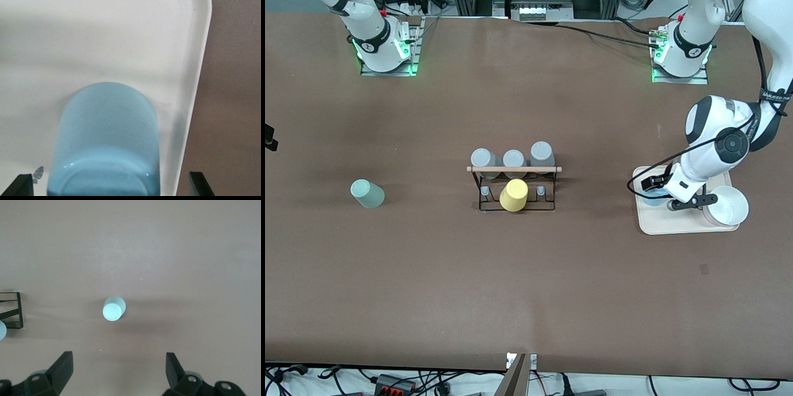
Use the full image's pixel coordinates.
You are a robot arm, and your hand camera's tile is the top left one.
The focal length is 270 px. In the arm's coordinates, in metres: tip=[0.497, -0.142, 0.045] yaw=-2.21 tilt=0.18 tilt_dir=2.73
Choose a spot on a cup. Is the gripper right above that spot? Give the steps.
Cup: pixel (106, 158)
Where the gripper would land: (112, 179)
Offset right in the image ~ -0.001 m
Offset up in the image ~ 0.034 m
Image right, in the arm's axes = (cos(yaw), sin(yaw)) = (cos(-2.21), sin(-2.21)) = (-0.597, -0.803)
Image up, in the arm's axes = (-sin(yaw), cos(yaw)) = (0.803, -0.597)
Move = offset right * image right + offset up * image up = -0.001 * (-0.597, -0.803) + 0.034 * (0.803, -0.597) = (0.028, -0.019) m
Target = tip + move = (0.497, -0.142) + (0.028, -0.019) = (0.525, -0.161) m
Distance to move = sqrt(0.028**2 + (-0.019)**2) = 0.034 m
Lined up (within 0.02 m)? 0.034 >= 0.02, so no
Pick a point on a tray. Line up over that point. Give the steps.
Tray: pixel (43, 10)
Where the gripper would land: (112, 179)
Offset right in the image ~ -0.044 m
Offset up in the image ~ 0.099 m
Image right, in the arm's axes = (cos(yaw), sin(yaw)) = (cos(-2.21), sin(-2.21)) = (-0.597, -0.803)
Image up, in the arm's axes = (-sin(yaw), cos(yaw)) = (0.803, -0.597)
Move = offset right * image right + offset up * image up = -0.044 * (-0.597, -0.803) + 0.099 * (0.803, -0.597) = (0.106, -0.024) m
Target = tip + move = (0.497, -0.142) + (0.106, -0.024) = (0.603, -0.166) m
Distance to move = sqrt(0.106**2 + (-0.024)**2) = 0.109 m
Already lined up (within 0.02 m)? 0.109 >= 0.02, so no
